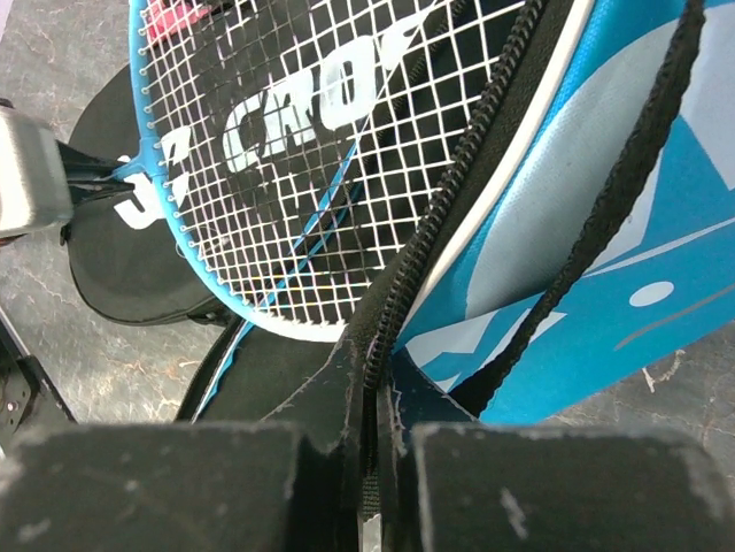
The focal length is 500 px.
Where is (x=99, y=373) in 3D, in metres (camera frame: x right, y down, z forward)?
(-0.259, 0.094, 0.482)

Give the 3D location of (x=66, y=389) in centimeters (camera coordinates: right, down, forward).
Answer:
(-30.9, 11.6, 51.1)

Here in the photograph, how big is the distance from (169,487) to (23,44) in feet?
2.356

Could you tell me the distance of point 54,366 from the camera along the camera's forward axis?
1.720 ft

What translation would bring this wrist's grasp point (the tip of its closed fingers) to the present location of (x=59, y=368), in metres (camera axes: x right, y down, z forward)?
(-0.322, 0.079, 0.370)

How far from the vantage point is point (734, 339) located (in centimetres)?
22.6

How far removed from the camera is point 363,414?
0.084 meters

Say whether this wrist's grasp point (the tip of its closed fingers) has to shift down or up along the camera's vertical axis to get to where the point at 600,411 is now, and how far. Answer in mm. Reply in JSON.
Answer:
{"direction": "down", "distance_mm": 53}

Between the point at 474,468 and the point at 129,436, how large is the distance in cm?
2.4

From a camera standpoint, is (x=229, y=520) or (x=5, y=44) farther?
(x=5, y=44)

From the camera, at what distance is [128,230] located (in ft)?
1.382

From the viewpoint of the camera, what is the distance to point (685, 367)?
236 mm

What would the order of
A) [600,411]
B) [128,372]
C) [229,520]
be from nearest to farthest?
[229,520] → [600,411] → [128,372]

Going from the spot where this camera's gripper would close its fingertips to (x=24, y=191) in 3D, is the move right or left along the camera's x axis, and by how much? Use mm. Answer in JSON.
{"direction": "left", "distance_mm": 117}

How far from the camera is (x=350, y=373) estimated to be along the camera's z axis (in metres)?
0.101

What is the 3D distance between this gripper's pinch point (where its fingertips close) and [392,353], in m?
0.036

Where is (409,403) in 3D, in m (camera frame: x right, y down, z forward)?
(0.007, 0.022, 0.086)

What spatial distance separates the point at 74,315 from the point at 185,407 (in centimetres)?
19.6

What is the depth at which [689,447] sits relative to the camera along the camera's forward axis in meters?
0.033

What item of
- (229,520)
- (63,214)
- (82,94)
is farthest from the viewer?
(82,94)

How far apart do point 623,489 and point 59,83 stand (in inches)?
25.38

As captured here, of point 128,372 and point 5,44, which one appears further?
point 5,44

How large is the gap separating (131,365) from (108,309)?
56 mm

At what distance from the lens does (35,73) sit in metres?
0.558

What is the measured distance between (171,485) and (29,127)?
0.620 ft

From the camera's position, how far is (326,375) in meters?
0.101

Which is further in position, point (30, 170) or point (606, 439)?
point (30, 170)
